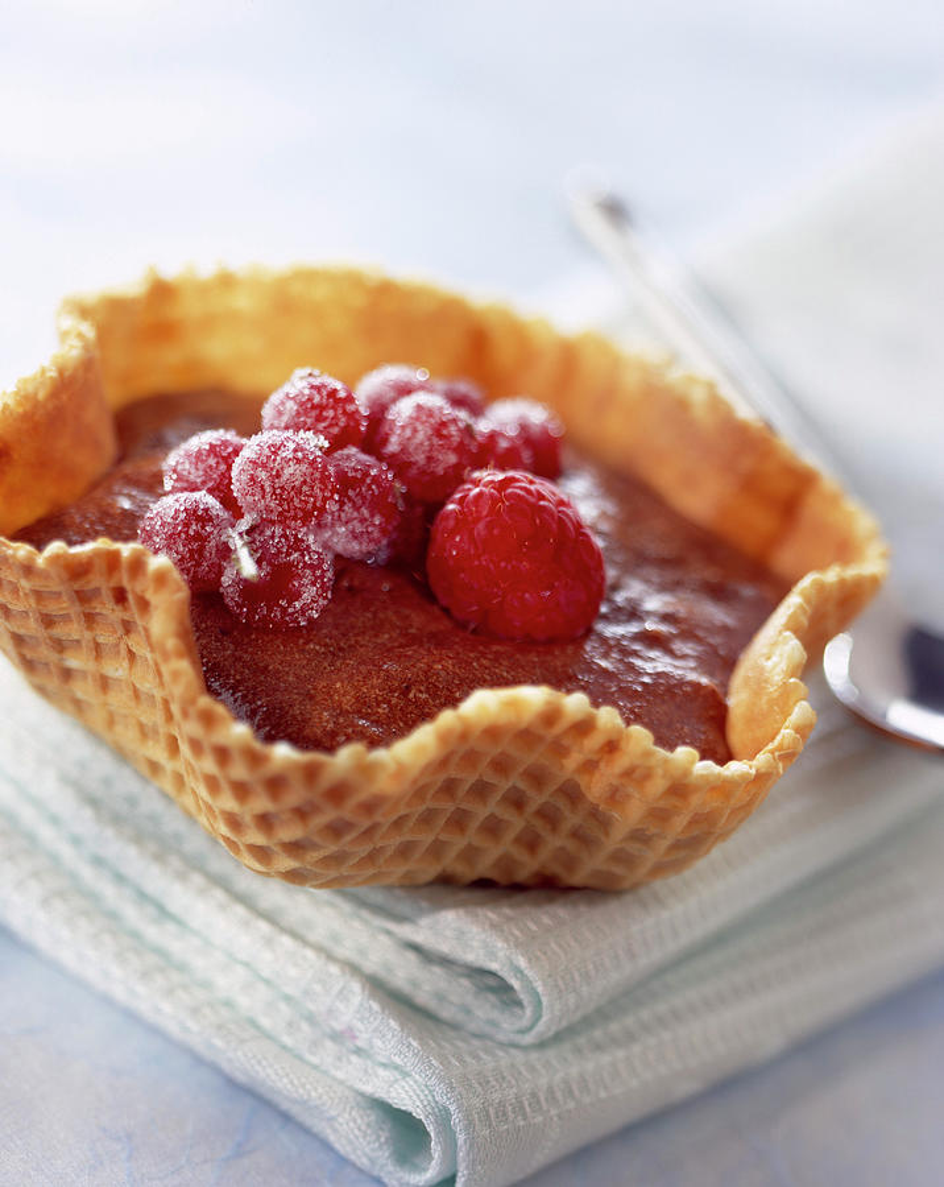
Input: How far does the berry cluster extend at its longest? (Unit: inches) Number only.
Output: 1.7
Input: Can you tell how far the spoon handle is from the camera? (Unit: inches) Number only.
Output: 11.1
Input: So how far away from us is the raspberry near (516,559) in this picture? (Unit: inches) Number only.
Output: 7.9
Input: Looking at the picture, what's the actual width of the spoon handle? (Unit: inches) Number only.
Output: 0.4
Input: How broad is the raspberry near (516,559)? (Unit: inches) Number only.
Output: 0.8
